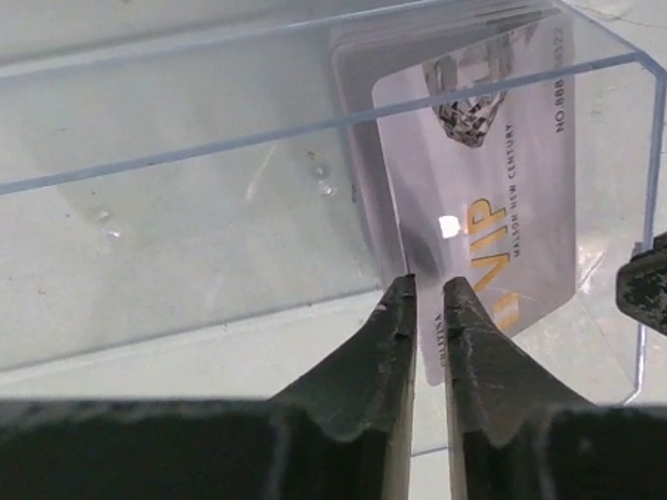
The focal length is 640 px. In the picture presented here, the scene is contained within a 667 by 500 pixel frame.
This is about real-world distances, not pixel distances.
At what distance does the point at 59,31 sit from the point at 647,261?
0.467 feet

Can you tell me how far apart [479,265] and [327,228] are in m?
0.06

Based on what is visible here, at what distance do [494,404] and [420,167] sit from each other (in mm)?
67

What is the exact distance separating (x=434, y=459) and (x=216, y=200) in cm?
14.6

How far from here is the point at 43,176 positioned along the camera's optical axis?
17.9 centimetres

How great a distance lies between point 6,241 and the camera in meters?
0.19

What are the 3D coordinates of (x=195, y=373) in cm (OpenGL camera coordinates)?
(-4.4, -4.1, -22.4)

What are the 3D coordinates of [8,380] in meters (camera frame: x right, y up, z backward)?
(-0.100, -0.040, -0.220)

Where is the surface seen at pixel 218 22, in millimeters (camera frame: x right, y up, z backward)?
(-27, 55, -158)

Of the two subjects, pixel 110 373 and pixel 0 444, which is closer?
pixel 0 444

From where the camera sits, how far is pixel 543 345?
22.9 cm

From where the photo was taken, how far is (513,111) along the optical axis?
13.8 centimetres

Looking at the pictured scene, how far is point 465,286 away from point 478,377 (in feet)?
0.16

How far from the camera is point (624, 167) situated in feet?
0.61

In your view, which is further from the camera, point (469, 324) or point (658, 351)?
point (658, 351)

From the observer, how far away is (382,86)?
130 millimetres

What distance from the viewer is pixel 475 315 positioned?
11.3 cm

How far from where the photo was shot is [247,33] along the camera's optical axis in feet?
0.52

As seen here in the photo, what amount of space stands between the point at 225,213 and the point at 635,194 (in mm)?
127

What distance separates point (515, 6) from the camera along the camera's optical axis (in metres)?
0.16

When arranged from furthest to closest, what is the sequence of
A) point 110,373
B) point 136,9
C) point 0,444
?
point 110,373, point 136,9, point 0,444

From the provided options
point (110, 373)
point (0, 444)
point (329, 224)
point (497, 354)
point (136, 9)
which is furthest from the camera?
point (110, 373)

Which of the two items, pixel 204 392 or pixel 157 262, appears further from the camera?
pixel 204 392
